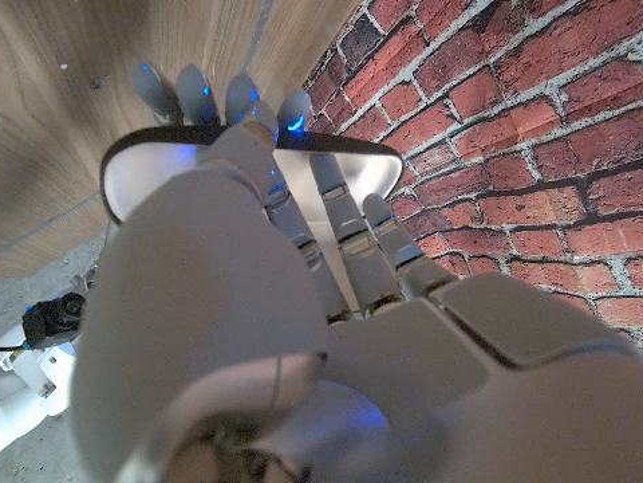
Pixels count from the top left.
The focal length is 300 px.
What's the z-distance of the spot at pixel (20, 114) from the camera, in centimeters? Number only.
24.0
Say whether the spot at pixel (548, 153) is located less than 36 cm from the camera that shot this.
no
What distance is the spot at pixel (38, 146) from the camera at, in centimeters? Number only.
28.6
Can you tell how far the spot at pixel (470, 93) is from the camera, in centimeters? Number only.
54.5
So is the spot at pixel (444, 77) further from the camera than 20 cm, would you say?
yes
